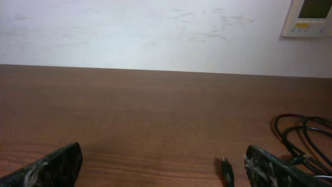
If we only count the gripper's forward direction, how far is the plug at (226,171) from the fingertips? 4.4 inches
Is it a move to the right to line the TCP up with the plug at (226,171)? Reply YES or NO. YES
